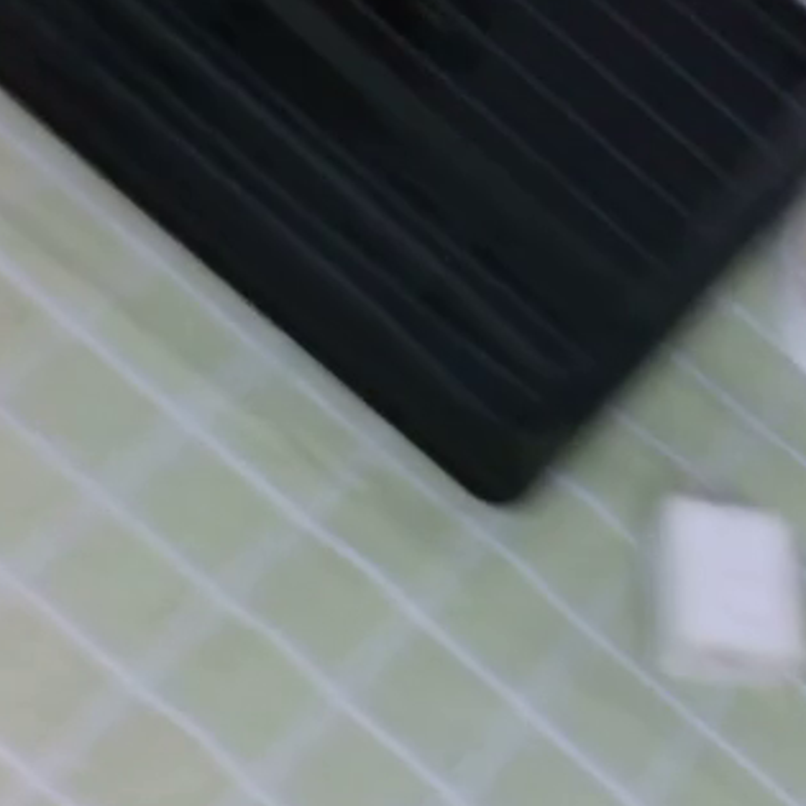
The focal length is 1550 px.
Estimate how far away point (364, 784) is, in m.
0.470
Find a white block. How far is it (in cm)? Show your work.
Pixel: (727, 564)
Endpoints: (731, 505), (731, 681)
Size in the image = 681 − 505 = 176 px
True size ≈ 6.0 cm
Depth = focal length × true size ÷ size in the image = 1550 × 6.0 ÷ 176 = 52.8 cm
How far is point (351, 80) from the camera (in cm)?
53.5
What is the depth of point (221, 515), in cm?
49.3
